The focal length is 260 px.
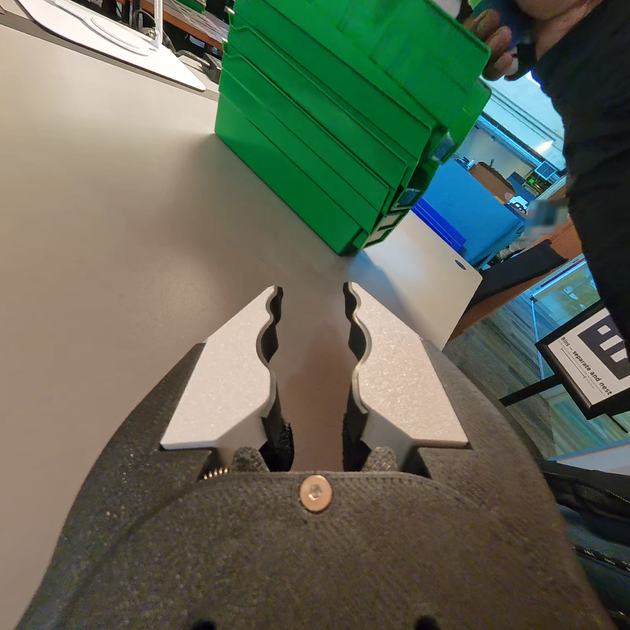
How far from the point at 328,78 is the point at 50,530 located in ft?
1.255

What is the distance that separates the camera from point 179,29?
1417 millimetres

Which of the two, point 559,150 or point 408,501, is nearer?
point 408,501

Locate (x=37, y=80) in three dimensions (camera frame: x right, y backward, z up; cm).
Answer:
(-26.6, -25.3, 22.4)

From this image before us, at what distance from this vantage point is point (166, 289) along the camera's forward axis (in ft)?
0.607

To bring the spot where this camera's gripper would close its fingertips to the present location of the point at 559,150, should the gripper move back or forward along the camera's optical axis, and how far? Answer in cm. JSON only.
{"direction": "forward", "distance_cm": 474.9}

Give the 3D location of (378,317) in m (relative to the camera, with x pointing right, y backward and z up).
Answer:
(0.025, -0.105, -0.001)

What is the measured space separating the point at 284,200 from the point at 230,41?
0.599 feet

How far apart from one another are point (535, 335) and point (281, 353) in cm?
503.6

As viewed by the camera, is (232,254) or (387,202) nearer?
(232,254)

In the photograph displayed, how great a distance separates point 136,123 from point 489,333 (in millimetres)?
3540

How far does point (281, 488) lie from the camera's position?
0.167ft

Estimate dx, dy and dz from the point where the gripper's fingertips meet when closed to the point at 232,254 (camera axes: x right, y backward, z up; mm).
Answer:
(-77, -91, 40)

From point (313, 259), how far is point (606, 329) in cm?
76.4

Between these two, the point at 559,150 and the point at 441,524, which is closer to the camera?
the point at 441,524

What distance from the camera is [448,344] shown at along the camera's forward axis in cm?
231.8

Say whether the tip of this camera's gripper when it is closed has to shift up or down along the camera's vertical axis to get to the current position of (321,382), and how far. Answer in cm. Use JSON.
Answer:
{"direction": "down", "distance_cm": 6.8}

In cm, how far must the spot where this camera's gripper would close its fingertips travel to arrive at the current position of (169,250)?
13.2

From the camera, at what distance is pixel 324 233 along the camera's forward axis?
34.6cm

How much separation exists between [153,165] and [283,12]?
0.672ft

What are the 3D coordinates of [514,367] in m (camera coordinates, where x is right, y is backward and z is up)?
(2.107, -2.794, -0.553)

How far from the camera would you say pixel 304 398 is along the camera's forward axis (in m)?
0.188

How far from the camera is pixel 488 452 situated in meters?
0.061

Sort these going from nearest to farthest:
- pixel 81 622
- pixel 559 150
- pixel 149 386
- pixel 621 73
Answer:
pixel 81 622 < pixel 149 386 < pixel 621 73 < pixel 559 150

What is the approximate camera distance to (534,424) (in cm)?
222.0

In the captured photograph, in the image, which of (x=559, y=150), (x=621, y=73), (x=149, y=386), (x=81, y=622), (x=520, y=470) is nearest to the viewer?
(x=81, y=622)

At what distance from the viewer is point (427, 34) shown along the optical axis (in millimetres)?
221
